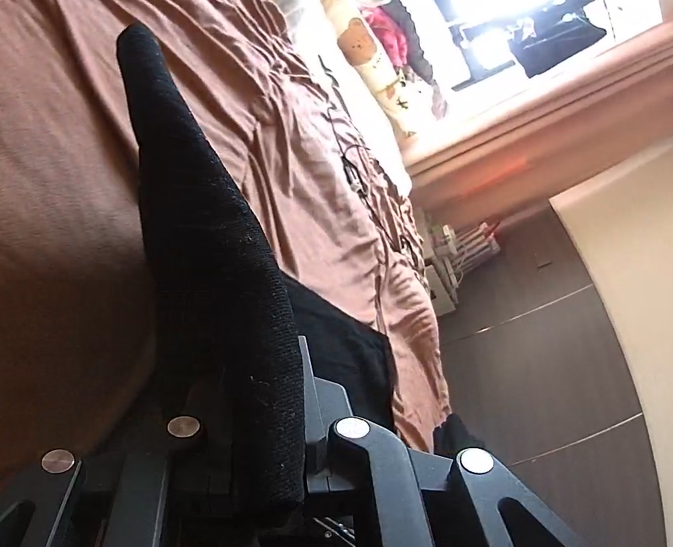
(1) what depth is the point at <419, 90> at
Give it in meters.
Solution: 1.760 m.
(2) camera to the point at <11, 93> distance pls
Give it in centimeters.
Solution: 19.7 cm.
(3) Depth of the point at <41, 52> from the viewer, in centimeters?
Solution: 23.0 cm.
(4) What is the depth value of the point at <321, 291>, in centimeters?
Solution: 56.2 cm.
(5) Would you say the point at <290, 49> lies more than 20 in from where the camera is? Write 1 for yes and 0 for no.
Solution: 1
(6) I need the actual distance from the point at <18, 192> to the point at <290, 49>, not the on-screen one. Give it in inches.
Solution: 32.0 in.
